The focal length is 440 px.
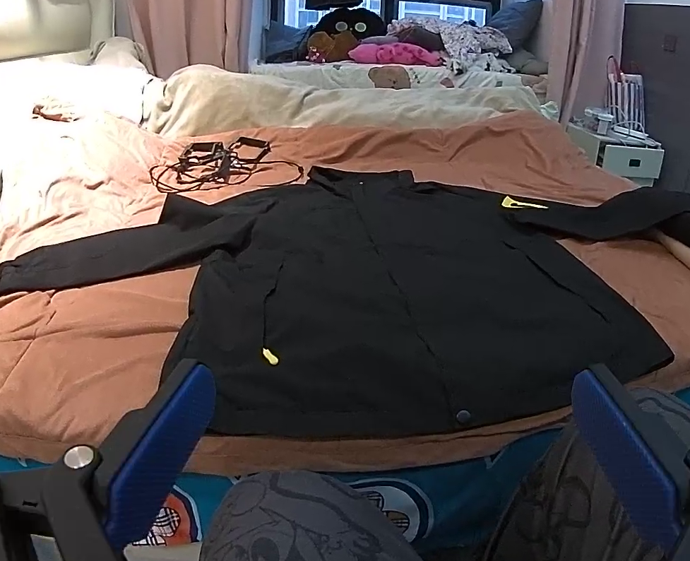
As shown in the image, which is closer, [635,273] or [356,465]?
[356,465]

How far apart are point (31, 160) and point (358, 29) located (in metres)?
1.936

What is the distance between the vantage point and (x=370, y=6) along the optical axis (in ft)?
7.848

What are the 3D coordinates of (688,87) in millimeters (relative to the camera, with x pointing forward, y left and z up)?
(1329, -1492, 819)

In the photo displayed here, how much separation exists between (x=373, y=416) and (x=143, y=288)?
1.258 feet

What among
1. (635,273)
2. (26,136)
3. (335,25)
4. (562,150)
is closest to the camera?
(635,273)

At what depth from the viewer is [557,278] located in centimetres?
56.9

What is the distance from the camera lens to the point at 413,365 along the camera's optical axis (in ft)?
1.387

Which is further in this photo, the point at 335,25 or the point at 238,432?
the point at 335,25

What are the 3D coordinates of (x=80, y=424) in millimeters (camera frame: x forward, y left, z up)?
(360, 264, -147)

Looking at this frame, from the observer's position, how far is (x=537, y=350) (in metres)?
0.438

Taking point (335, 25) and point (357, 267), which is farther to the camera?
point (335, 25)

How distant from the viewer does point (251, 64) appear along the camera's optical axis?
5.822 feet

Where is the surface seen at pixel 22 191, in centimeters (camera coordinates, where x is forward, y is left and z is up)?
(83.3, 79.2, 19.1)

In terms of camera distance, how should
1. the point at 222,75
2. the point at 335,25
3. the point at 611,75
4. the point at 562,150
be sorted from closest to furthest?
the point at 562,150 < the point at 222,75 < the point at 611,75 < the point at 335,25

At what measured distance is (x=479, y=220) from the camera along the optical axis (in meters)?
0.749

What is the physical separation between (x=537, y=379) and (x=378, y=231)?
0.383 meters

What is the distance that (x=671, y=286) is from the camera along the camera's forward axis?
0.559 metres

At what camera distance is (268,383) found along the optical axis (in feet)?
1.325

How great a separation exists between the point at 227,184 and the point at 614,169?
5.165ft

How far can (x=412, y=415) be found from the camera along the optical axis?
374mm

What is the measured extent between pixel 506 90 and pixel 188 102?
1.102 metres

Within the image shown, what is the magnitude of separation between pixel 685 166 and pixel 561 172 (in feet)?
3.352
